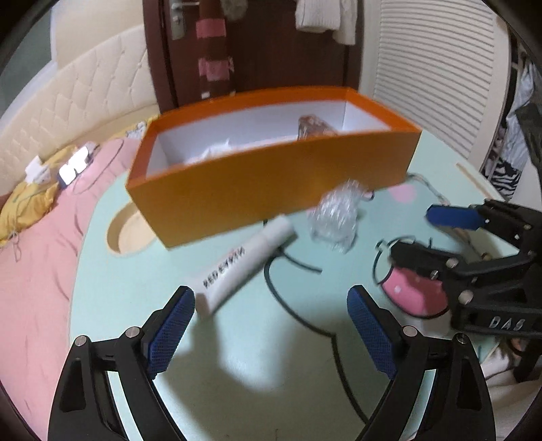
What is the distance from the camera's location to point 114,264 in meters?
0.144

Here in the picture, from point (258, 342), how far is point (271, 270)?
49 millimetres

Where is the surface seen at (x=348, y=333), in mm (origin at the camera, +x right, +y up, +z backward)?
(46, -61, -108)

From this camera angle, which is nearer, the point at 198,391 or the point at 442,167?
the point at 198,391

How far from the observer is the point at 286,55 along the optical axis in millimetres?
553

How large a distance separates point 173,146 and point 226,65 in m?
0.498

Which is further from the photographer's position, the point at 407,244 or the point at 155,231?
the point at 155,231

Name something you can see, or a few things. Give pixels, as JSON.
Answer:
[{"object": "white slatted wall", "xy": [433, 84]}, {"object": "pink sheet", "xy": [34, 271]}, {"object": "thin black cord", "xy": [303, 264]}]

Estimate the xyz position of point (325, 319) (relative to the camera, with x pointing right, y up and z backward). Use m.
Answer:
(0.033, -0.053, -0.115)

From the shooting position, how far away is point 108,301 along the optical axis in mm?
122

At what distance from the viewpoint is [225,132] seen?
21.6cm

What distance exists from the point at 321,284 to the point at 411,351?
81 mm

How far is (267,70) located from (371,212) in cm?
70.5

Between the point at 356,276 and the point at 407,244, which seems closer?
the point at 407,244

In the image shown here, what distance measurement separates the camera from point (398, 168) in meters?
0.170

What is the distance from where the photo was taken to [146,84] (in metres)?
0.502

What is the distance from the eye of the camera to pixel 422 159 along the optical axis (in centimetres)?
22.8

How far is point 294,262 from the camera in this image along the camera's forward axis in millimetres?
142
